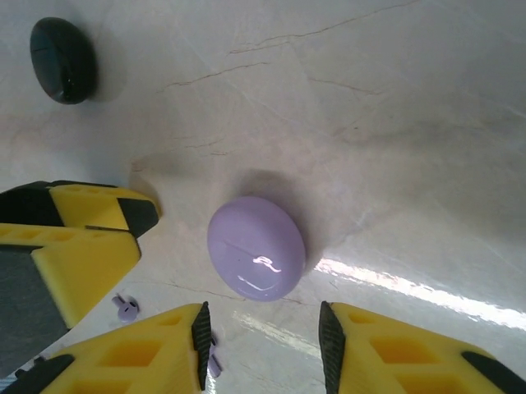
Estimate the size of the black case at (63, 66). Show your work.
True size: about 4.8 cm
Opposite edges: (63, 19), (63, 103)
Apparent size = 103 - 19 = 84 px
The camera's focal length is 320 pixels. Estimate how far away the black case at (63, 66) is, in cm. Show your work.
Distance = focal length * true size / apparent size = 320 * 4.8 / 84 = 18.3 cm
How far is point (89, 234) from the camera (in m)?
0.142
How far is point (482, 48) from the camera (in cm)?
9.0
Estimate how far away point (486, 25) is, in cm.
8.8
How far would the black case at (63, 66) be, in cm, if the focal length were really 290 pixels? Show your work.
Distance = focal length * true size / apparent size = 290 * 4.8 / 84 = 16.6 cm
